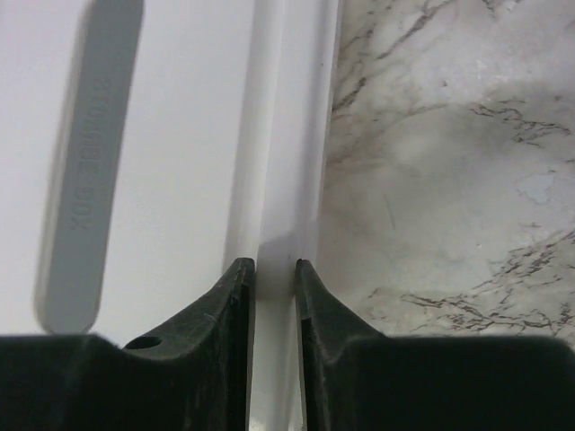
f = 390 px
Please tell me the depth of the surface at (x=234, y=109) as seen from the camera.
18.8 cm
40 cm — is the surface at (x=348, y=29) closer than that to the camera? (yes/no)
Yes
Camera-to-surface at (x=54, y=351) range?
3.3 cm
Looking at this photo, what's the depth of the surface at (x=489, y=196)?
18.7 cm
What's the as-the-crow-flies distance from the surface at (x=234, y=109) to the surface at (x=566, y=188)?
15.8 cm
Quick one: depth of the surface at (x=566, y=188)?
17.5 cm
